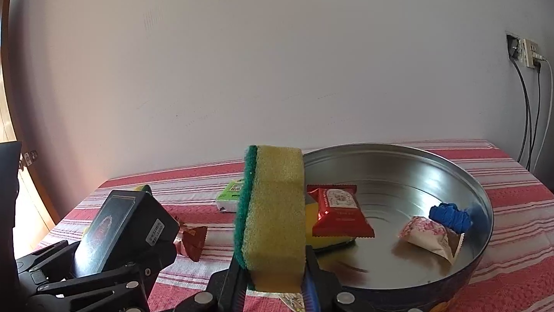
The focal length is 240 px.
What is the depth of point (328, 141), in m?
0.50
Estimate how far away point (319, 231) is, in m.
0.22
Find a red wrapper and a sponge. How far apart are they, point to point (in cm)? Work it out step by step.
Red wrapper: pixel (340, 217), depth: about 21.5 cm
Sponge: pixel (270, 222), depth: about 10.1 cm
Gap in the image plane: about 6.6 cm
Depth gap = 21.5 - 10.1 = 11.4 cm
Total distance = sqrt(gap in the image plane^2 + depth gap^2) = sqrt(6.6^2 + 11.4^2) = 13.2 cm
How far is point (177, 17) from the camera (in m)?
0.39
